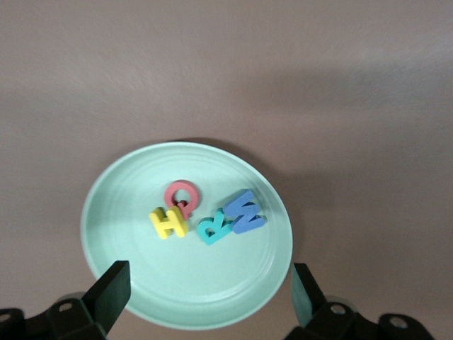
[request] So if I just push forward from here, do I pass within 30 mm of the pale green plate at (170, 276)?
[reply] No
[request] If the gripper moves 70 mm in the direction it points, is it still short of the pale green plate at (170, 276), or not?
[reply] Yes
